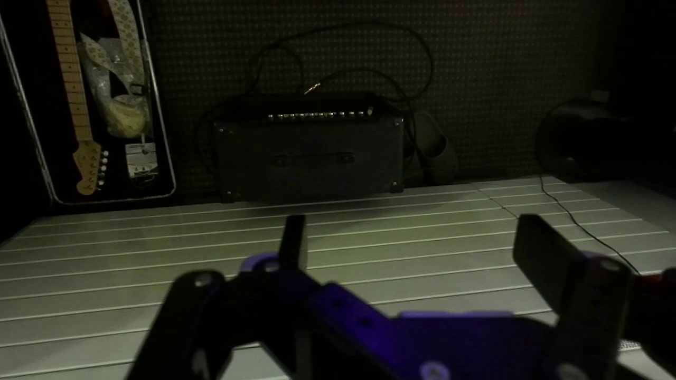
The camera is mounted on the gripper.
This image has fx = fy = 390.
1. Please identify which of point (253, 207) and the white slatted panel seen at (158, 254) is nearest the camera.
white slatted panel seen at (158, 254)
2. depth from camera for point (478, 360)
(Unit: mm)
83
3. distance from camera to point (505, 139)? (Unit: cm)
146.2
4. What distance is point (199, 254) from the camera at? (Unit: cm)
94.4
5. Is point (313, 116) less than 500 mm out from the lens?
no
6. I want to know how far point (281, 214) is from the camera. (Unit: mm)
1090
